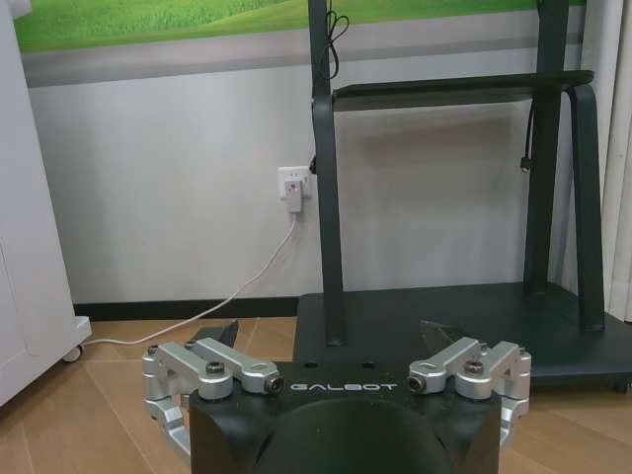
Operator: Estimate how far from the lens pixel column 484, row 259 is. Reply in plain English.
Robot: Pixel column 484, row 259 has a depth from the camera of 1.088 m.
Operator: depth of pixel column 345, row 156
Reply in plain English.
Robot: Looking through the camera, pixel column 345, row 156 is about 1.044 m away.
Operator: the camera and pixel column 21, row 159 less than 0.61 m apart? (yes/no)
Robot: No.
Operator: Range to pixel column 116, row 451? Reply in plain English.
Robot: Pixel column 116, row 451 has a depth from the camera of 0.660 m.
